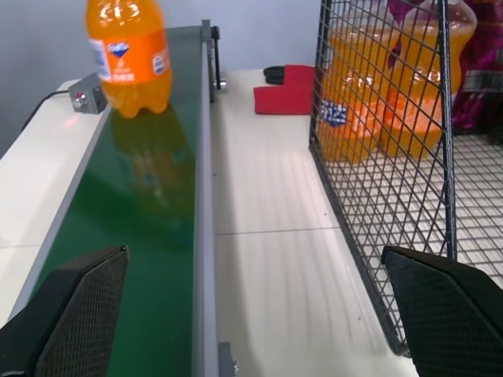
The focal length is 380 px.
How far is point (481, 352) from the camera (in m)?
0.07
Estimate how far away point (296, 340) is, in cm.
24.1
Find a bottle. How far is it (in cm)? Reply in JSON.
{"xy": [128, 54], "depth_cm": 32.0}
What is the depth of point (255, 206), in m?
0.35
